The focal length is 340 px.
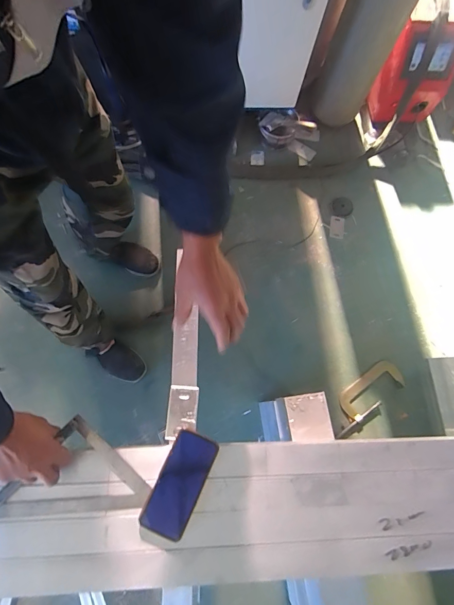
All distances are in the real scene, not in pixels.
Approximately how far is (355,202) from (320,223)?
17.1cm

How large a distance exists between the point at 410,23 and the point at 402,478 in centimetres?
137.6

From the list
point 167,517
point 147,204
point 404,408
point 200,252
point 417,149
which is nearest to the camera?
point 200,252

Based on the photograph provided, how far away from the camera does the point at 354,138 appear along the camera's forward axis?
4.563ft

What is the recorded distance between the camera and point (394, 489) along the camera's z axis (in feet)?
1.888

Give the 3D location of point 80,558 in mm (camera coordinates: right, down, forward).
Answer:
(-225, 393, 518)

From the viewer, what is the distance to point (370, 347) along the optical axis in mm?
1124

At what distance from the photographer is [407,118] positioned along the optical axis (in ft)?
4.468

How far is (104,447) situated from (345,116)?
54.62 inches

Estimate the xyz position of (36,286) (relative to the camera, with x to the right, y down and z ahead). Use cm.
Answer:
(-35.7, -3.0, 63.5)

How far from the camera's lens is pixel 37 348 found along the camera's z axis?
1091 mm

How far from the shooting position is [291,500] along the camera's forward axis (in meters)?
0.566

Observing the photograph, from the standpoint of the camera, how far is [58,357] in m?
1.096

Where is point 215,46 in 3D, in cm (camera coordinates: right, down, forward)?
(-1.0, -23.1, 30.5)

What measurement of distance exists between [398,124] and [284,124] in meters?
0.486

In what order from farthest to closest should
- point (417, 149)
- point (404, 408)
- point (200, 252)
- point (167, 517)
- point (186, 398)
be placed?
point (417, 149) → point (404, 408) → point (186, 398) → point (167, 517) → point (200, 252)

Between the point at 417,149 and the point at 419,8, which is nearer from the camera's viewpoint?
the point at 419,8

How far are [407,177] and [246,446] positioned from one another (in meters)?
1.207

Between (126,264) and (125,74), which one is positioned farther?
(126,264)

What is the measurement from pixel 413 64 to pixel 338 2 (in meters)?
0.349

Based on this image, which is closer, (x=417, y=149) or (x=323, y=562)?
(x=323, y=562)

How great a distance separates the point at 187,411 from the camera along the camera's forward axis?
24.99 inches

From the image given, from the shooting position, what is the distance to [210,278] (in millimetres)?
450
